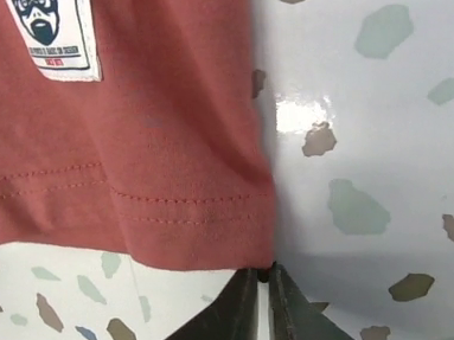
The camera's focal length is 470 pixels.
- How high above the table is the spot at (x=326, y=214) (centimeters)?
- 0.0 cm
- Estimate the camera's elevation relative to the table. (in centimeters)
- 11.9 cm
